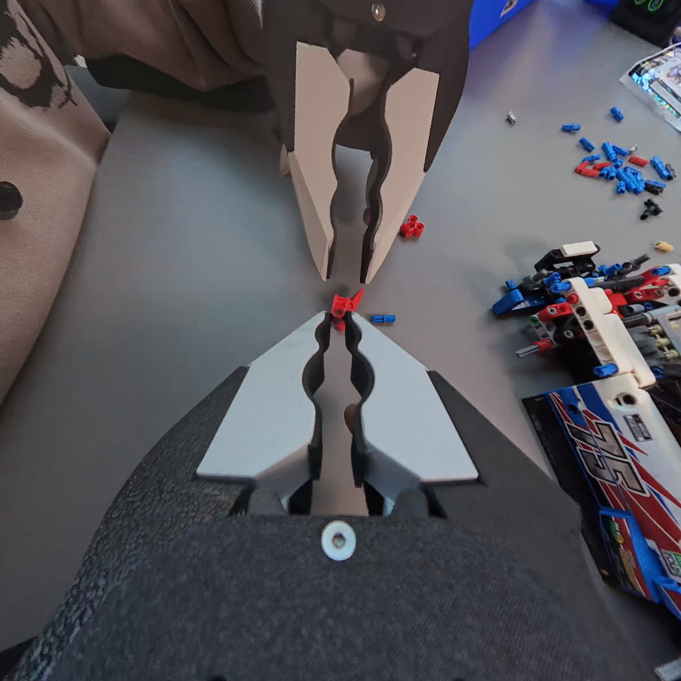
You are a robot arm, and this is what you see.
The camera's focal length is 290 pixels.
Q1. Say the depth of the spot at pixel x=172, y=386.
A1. 16.5 centimeters

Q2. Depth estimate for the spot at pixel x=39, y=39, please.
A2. 17.9 centimeters

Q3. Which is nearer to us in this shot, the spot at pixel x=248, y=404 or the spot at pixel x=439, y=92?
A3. the spot at pixel x=248, y=404

